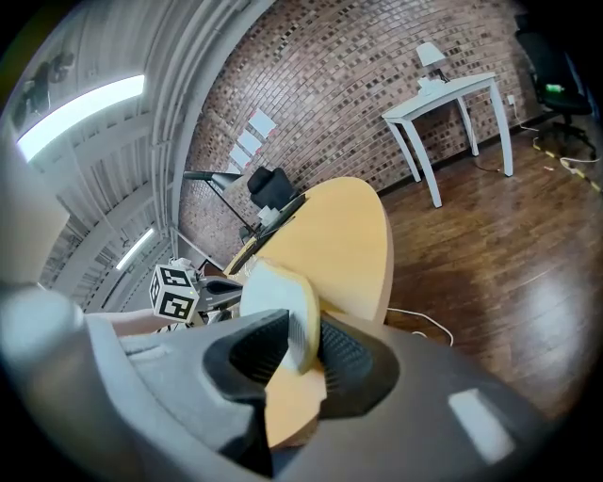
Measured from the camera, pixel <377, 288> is 12.1cm away.
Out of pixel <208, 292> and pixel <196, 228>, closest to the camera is pixel <208, 292>.
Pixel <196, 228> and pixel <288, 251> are 422.1cm apart.
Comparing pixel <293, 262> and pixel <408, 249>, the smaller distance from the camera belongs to pixel <293, 262>.
